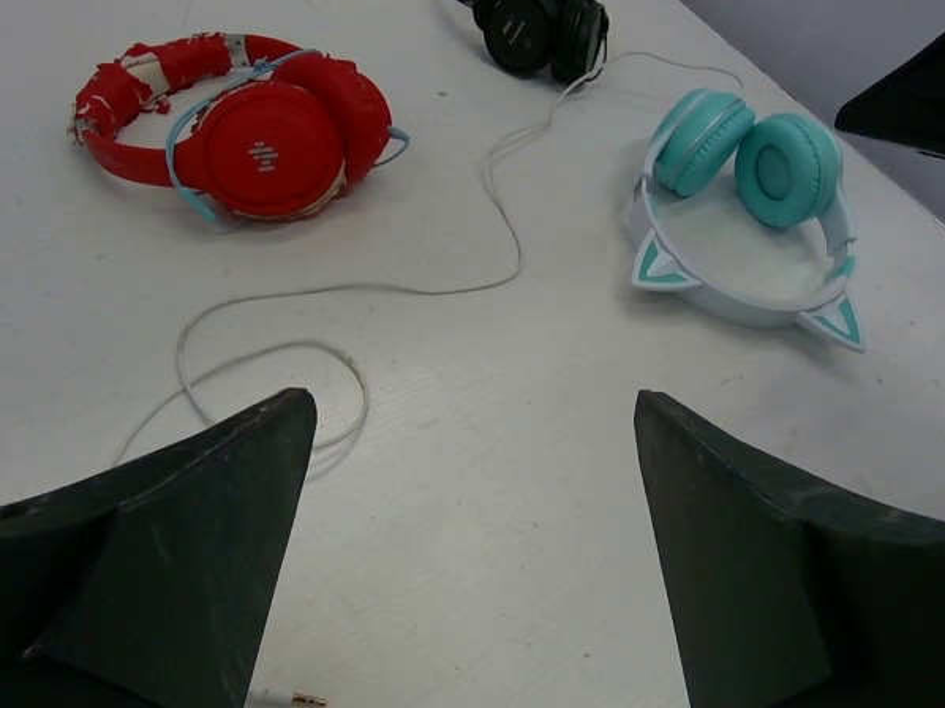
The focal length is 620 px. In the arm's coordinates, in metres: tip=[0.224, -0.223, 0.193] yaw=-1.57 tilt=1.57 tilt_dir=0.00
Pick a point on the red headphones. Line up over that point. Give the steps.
Red headphones: at (271, 146)
Where the gripper would land: (386, 607)
Gap right in the image ≈ -0.101 m
Gap up in the image ≈ 0.227 m
Image right, in the arm's axes = (cos(yaw), sin(yaw)) = (cos(-1.57), sin(-1.57)) = (0.001, -1.000)
Image up, in the arm's axes = (-sin(yaw), cos(yaw)) = (1.000, 0.001)
Move = gap right * image right + gap up * image up = -0.101 * (0.001, -1.000) + 0.227 * (1.000, 0.001) = (0.227, 0.101) m
Goal = tip + move = (0.224, -0.223) + (0.227, 0.101) = (0.451, -0.122) m
Length of the move = sqrt(0.227^2 + 0.101^2) = 0.248 m
Lined up already (within 0.02 m)? 0.248 >= 0.02, so no
